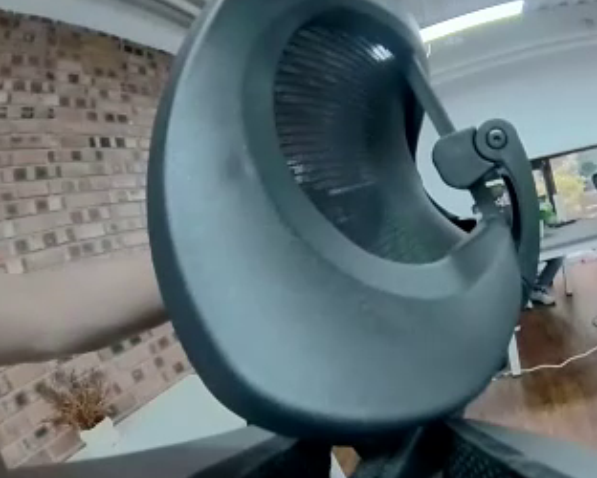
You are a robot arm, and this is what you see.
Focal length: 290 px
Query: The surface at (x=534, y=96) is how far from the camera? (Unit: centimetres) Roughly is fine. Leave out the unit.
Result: 242
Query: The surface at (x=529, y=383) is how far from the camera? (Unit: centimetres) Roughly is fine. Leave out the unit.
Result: 111
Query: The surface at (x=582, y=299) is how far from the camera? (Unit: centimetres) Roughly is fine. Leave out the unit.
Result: 159
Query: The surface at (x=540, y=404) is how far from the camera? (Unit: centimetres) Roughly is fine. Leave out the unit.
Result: 93
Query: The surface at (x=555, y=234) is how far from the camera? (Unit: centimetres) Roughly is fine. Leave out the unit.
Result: 121
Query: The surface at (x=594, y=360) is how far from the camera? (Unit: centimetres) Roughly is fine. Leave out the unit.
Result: 95
